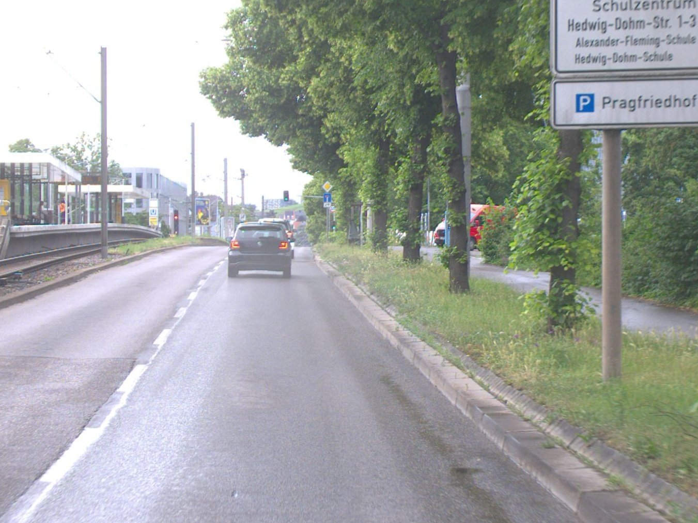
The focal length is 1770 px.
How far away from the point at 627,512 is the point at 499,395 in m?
6.47

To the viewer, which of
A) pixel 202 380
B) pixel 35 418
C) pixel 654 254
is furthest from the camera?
pixel 654 254

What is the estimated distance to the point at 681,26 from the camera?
15455mm

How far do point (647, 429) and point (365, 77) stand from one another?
4002 cm

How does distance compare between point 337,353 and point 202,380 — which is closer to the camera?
point 202,380

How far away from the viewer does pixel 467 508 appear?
1067cm

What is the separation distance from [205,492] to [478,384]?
250 inches

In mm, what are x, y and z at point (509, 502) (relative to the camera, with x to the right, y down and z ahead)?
(982, 1465, 10847)

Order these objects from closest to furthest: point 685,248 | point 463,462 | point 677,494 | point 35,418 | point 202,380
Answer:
point 677,494, point 463,462, point 35,418, point 202,380, point 685,248

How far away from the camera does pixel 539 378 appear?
15.9 metres

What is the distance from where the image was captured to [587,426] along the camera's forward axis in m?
12.5

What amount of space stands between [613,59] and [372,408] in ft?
12.5

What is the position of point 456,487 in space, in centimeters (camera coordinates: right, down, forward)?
(69, 145, 1141)

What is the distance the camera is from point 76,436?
13.6m

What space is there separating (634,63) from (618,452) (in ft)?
17.1

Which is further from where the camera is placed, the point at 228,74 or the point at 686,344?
the point at 228,74

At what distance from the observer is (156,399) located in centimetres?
1649

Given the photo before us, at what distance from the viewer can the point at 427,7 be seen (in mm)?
31198

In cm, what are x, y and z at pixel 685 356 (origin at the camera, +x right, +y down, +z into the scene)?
(337, 94, 1768)

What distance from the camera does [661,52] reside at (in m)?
15.5

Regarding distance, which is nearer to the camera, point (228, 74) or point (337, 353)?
point (337, 353)

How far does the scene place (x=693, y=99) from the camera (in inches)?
607

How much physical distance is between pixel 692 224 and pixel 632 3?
16.3m
